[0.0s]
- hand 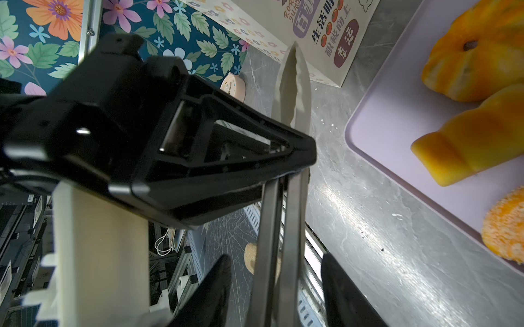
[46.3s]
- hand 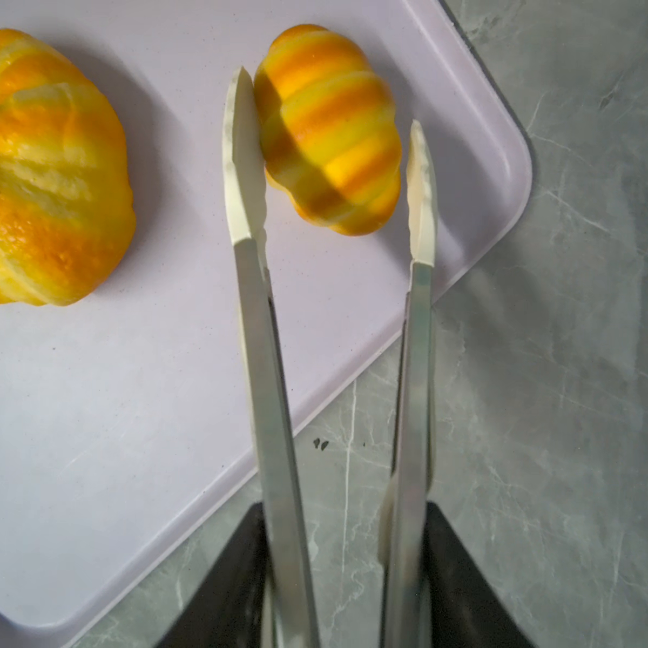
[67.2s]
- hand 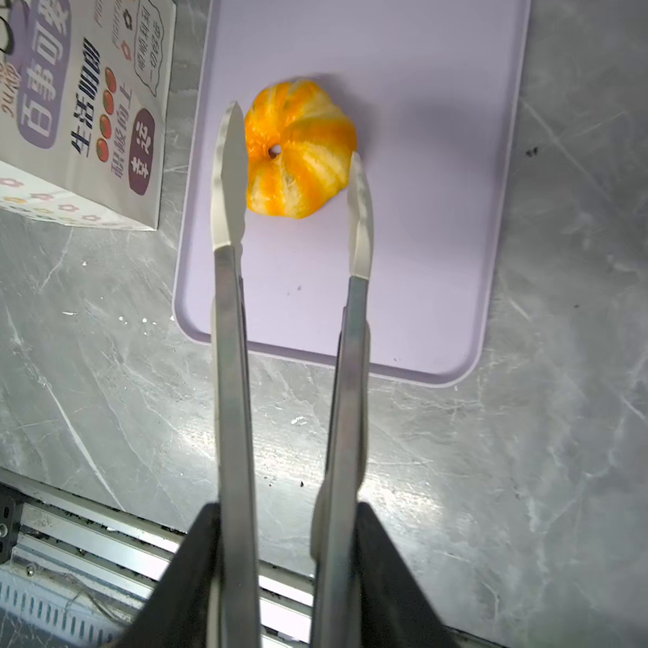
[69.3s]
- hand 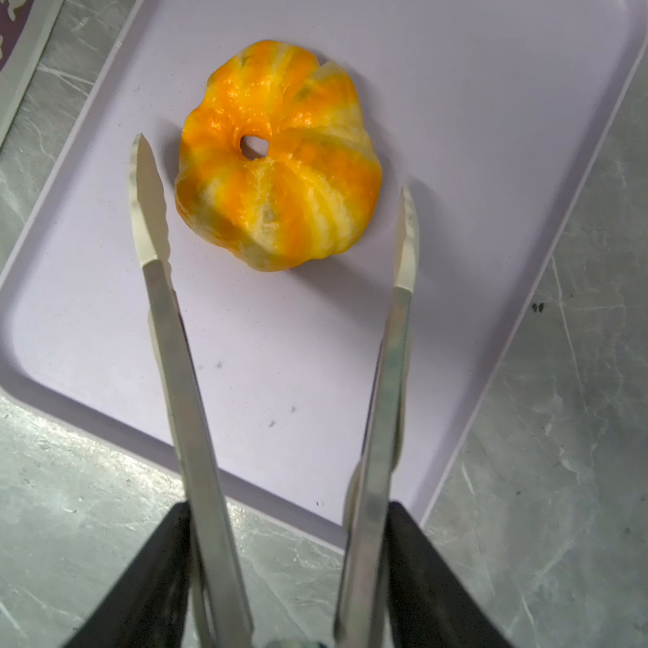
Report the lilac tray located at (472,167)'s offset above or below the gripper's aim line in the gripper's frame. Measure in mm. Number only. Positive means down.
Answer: -61
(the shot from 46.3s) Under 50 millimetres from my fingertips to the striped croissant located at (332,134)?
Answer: No
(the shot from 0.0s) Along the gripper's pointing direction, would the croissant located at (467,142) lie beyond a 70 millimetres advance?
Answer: Yes
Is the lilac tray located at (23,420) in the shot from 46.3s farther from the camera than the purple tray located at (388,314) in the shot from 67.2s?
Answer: No
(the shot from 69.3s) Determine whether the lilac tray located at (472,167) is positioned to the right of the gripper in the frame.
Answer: Yes
